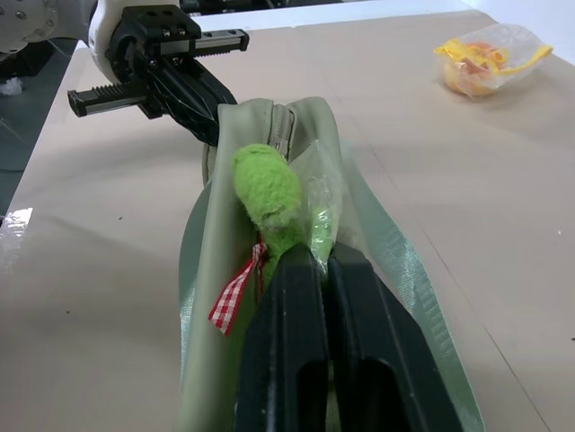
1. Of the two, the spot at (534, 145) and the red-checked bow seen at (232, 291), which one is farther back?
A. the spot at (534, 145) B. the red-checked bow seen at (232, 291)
A.
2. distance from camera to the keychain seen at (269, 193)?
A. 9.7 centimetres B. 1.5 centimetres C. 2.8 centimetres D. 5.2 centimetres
A.
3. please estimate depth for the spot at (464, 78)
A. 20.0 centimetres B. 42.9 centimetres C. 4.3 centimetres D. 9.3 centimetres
B.
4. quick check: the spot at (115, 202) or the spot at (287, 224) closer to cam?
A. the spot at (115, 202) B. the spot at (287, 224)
B.
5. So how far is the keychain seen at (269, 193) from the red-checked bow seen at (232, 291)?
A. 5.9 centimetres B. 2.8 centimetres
B.
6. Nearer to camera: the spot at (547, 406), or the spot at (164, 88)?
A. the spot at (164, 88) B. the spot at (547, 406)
A.
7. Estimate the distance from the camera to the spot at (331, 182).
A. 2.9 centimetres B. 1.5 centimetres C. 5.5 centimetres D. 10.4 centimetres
D.
